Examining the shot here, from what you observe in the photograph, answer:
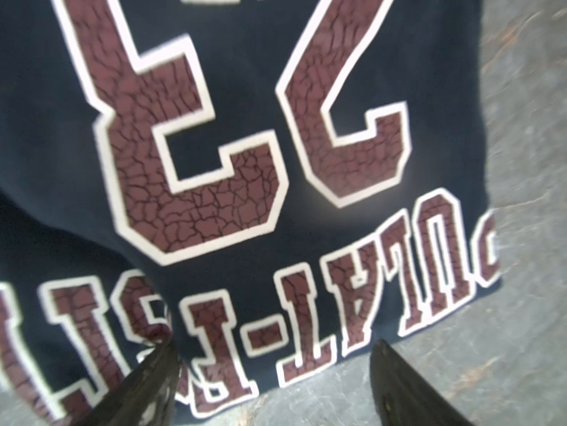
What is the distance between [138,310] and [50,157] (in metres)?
0.056

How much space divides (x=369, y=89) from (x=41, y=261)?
5.10 inches

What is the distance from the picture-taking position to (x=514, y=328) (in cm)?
17.7

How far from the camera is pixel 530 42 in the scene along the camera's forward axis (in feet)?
0.501

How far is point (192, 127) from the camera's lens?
0.257ft

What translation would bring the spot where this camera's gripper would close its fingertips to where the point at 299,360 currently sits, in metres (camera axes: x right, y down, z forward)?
(0.010, 0.006, 0.002)

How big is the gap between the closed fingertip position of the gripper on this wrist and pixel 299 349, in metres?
0.010

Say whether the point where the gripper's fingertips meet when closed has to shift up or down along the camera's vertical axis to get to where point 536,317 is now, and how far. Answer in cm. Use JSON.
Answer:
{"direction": "down", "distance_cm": 2.2}

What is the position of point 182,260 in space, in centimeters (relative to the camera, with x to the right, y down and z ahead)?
(-3.4, 1.5, 8.0)

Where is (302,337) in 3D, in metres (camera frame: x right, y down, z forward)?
(0.007, 0.046, 0.094)

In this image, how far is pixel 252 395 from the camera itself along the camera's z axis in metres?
0.096

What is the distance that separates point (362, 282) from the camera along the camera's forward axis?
0.324 ft

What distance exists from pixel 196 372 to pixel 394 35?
0.142 meters

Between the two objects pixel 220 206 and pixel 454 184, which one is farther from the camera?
pixel 454 184

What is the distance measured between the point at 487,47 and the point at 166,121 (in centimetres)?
18.7

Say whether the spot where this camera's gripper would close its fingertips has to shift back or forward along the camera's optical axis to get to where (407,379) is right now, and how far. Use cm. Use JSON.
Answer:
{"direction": "back", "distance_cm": 2.0}

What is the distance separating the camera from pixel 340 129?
0.301 feet

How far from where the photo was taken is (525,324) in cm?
17.9

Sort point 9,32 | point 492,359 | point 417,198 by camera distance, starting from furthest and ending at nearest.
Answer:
point 492,359 > point 417,198 > point 9,32

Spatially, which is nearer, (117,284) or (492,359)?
(117,284)

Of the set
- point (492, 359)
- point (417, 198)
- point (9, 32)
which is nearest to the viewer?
point (9, 32)

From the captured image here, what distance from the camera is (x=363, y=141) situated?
9.5 cm

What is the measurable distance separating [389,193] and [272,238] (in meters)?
0.053

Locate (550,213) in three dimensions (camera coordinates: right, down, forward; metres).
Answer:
(0.188, 0.000, 0.173)

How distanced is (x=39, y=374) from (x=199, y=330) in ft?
0.171

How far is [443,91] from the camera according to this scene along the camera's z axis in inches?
4.25

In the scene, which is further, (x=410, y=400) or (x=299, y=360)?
(x=299, y=360)
